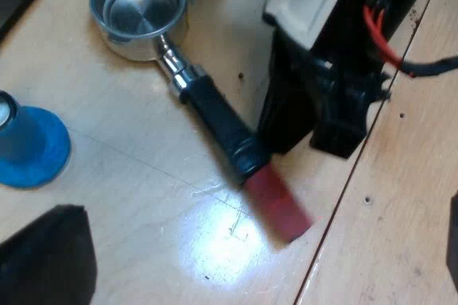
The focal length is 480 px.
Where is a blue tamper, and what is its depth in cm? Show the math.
Position in the image: (28, 146)
Edges: (35, 106), (35, 187)
Apparent span = 187 − 106 = 81 px
True span ≈ 4.9 cm
Depth = focal length × true span / apparent span = 480 × 4.9 / 81 = 29.0 cm
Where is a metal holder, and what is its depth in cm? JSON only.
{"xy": [139, 3], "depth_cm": 32.5}
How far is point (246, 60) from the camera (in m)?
0.347
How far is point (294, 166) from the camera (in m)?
0.328
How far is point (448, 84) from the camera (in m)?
0.369
